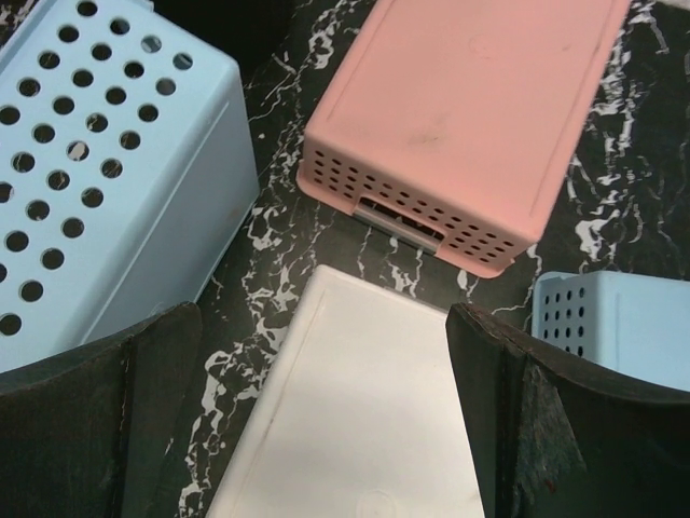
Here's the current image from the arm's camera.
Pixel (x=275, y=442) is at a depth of 26.6cm.
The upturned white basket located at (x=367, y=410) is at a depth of 27.3cm.
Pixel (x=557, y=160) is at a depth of 31.8cm.
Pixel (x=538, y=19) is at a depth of 34.1cm.
